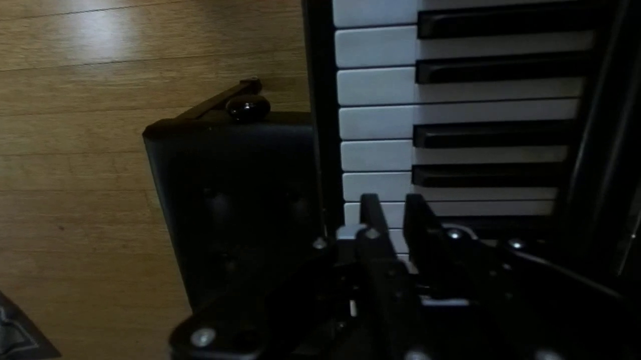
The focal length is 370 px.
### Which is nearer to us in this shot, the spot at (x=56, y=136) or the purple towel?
There isn't a purple towel in this view.

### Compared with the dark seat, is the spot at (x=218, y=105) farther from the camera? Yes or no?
yes

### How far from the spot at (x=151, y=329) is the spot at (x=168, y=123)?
1282 mm

